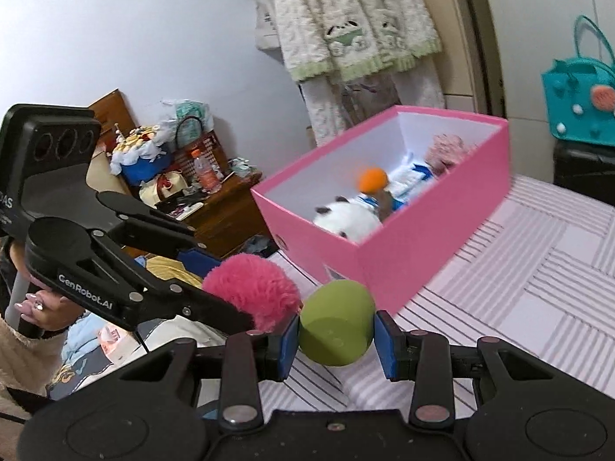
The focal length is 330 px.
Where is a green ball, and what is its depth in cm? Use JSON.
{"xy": [337, 319], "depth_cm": 13.4}
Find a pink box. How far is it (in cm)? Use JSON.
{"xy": [402, 256], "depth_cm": 29.5}
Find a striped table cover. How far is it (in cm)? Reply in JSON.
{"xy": [565, 276], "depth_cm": 28.6}
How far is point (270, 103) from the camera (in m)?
1.45
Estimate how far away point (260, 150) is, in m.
1.51
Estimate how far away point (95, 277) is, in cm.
12.4
